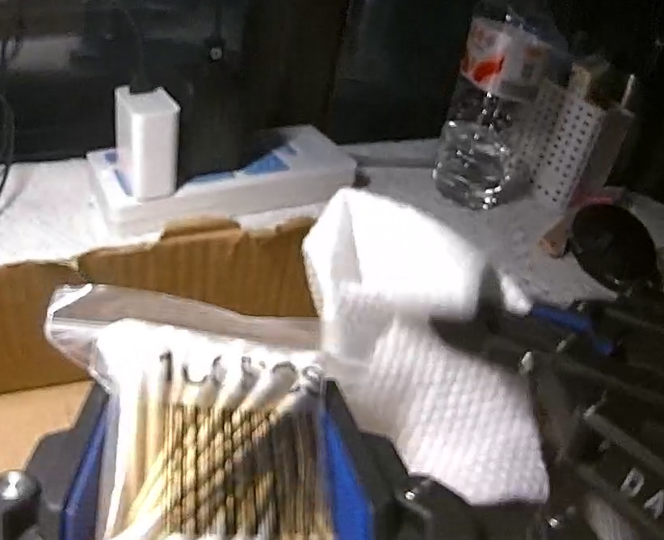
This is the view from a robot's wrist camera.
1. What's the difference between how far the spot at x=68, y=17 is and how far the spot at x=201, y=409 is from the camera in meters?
0.209 metres
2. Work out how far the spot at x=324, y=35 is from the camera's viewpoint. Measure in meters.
0.417 metres
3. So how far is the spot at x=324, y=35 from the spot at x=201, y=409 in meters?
0.401 metres
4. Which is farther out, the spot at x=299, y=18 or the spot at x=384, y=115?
the spot at x=384, y=115
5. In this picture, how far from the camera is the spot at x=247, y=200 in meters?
0.319 metres
